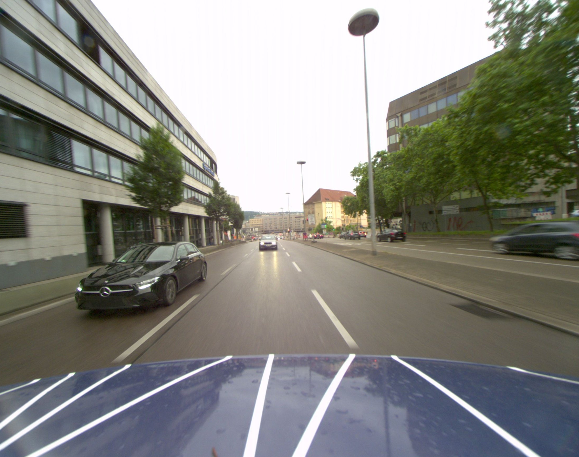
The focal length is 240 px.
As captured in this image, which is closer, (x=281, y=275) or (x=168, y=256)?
(x=168, y=256)

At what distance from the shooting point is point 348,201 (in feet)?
177

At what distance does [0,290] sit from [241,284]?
9.42 meters

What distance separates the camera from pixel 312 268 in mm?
10379

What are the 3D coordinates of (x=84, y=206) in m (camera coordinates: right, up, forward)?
(-12.89, 1.40, 14.10)

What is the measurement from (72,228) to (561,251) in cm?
2161

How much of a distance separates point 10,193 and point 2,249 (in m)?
2.29

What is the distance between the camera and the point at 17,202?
9.13m

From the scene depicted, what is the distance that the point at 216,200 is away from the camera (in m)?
27.1

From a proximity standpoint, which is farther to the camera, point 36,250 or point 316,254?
point 316,254

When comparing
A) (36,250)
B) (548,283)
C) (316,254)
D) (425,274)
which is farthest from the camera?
(316,254)

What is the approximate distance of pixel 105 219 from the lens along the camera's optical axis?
15046 mm

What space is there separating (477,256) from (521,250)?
150 cm

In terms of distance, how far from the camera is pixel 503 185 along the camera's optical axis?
22.9 meters

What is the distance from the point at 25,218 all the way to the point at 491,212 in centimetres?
4356

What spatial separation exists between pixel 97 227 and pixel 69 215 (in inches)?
158

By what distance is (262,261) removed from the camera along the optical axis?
44.5ft

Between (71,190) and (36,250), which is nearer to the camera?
(36,250)

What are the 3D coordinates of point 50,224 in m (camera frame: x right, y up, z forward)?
(-11.34, 0.17, 10.47)

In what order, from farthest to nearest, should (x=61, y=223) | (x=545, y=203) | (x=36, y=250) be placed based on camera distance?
(x=545, y=203) → (x=61, y=223) → (x=36, y=250)

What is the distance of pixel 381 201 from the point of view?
46.7 m

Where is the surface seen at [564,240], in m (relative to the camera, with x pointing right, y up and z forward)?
(10.01, -0.46, 9.56)

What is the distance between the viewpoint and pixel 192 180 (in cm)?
3140
